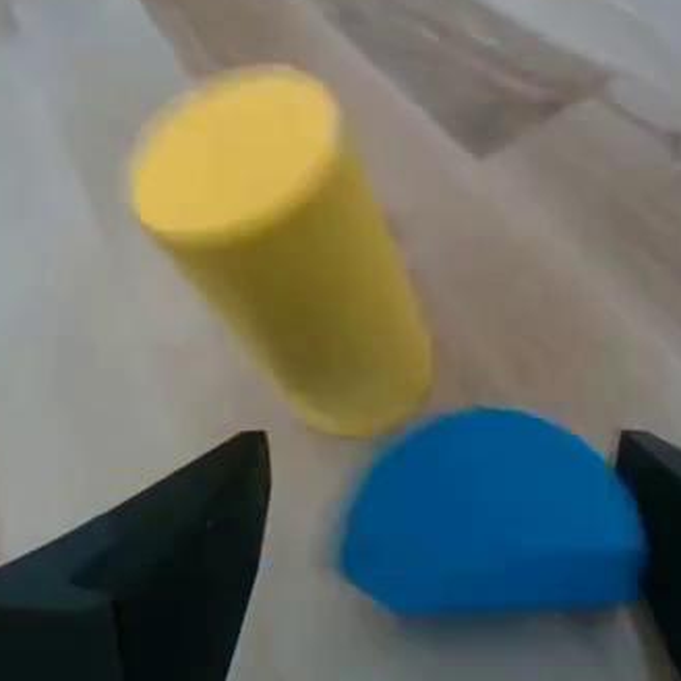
**Question:** A crop window is centered on the blue half-round block @ [493, 518]. To re-center it on the yellow block @ [255, 205], which way should it slide, right or left?
**Answer:** left

**Question:** If something were placed exactly halfway between the blue half-round block @ [493, 518] and the yellow block @ [255, 205], would it appear to the left of the blue half-round block @ [493, 518]?
**Answer:** yes

